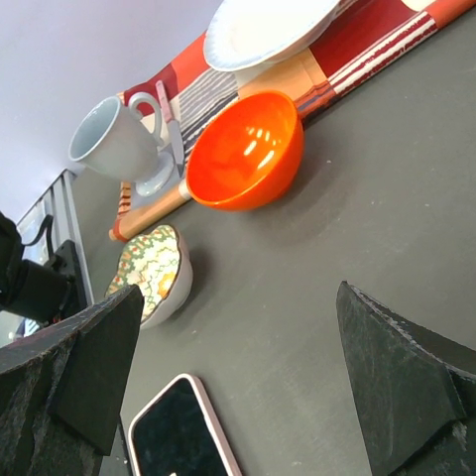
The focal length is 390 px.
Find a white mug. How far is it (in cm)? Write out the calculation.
Position in the image: (112, 143)
Edge pixels: (88, 115), (172, 158)
Size in the image = √((172 - 88)² + (158 - 115)²) = 94 px
True size ≈ 10.5 cm
Distance from the camera = focal length × true size / size in the image = 390 × 10.5 / 94 = 43.6 cm
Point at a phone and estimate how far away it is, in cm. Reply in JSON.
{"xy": [176, 438], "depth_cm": 28.0}
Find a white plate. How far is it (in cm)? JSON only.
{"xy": [251, 34], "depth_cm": 46.6}
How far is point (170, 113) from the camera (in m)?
0.535
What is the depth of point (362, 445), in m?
0.217
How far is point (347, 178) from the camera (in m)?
0.309
